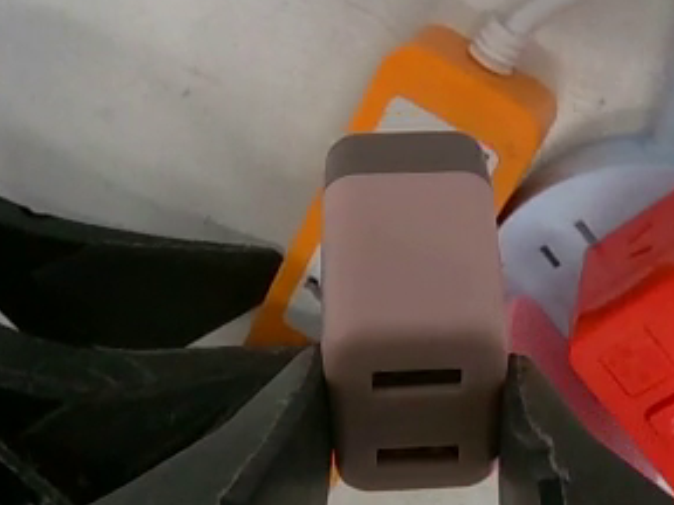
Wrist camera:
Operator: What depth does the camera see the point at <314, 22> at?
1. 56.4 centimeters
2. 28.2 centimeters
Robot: 2
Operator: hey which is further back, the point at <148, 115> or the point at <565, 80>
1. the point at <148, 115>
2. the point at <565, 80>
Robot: 1
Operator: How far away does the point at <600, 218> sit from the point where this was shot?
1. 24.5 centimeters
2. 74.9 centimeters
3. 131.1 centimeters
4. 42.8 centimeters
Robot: 1
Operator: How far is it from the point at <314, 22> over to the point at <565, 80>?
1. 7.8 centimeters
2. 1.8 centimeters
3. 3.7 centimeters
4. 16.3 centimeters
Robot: 1
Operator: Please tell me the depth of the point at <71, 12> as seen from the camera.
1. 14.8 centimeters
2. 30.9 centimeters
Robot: 2
